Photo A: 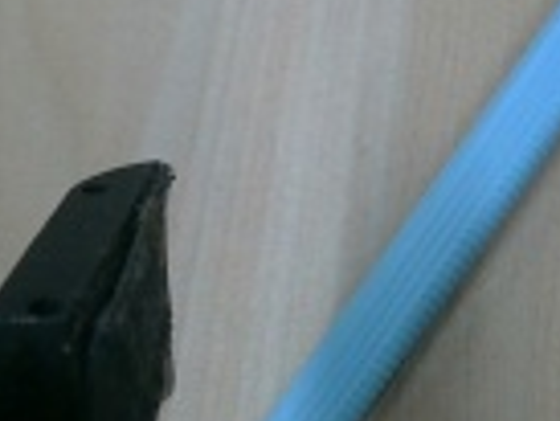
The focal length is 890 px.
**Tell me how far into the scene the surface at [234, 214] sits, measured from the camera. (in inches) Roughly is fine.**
6

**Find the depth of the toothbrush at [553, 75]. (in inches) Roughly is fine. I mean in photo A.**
6

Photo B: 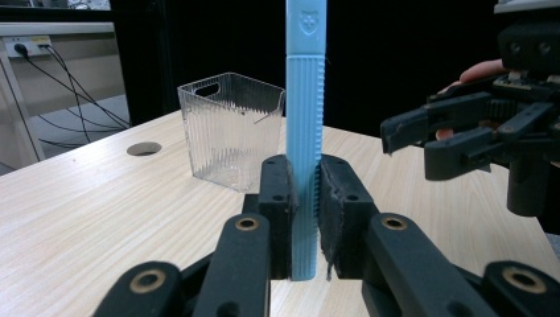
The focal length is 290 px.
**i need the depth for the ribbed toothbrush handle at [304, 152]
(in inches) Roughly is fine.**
3

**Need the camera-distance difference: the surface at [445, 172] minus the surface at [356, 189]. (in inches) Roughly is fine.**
4

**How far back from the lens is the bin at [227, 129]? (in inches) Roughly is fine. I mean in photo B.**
12

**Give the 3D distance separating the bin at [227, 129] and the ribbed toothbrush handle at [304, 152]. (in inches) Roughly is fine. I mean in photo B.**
9

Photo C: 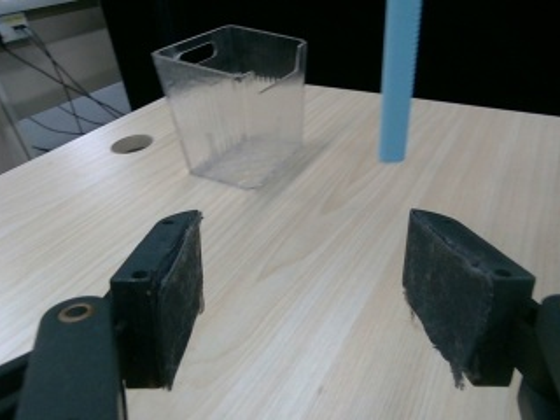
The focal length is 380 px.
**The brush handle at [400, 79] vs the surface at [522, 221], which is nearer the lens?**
brush handle at [400, 79]

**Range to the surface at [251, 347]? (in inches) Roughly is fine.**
9

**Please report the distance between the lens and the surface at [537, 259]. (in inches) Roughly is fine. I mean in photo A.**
6

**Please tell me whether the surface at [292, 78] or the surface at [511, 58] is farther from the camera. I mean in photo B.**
surface at [511, 58]

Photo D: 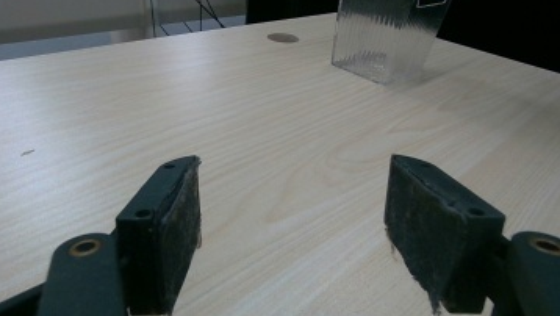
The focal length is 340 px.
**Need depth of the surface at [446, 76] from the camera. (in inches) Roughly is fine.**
18

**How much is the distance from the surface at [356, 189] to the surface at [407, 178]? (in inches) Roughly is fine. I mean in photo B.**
15

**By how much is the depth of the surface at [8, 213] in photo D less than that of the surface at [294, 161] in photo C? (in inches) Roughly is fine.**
8

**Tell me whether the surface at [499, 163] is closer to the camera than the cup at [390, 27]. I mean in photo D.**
yes

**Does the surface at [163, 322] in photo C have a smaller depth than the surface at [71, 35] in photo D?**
yes

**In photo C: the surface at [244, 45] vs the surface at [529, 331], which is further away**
surface at [244, 45]

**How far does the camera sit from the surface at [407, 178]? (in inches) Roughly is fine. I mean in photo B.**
16

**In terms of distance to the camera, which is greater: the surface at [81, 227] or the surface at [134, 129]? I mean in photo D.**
surface at [134, 129]

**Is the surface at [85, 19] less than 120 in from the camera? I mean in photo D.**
yes

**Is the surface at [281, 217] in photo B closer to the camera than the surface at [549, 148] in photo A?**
yes

